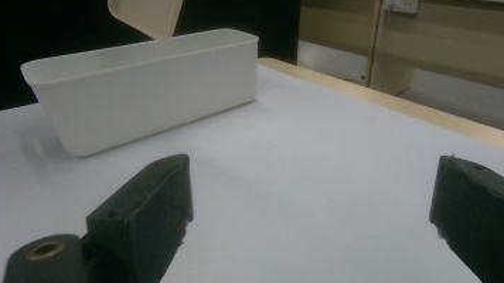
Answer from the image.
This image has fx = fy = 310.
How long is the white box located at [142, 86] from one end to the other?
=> 25.4 cm
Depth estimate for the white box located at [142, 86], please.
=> 35.4 cm
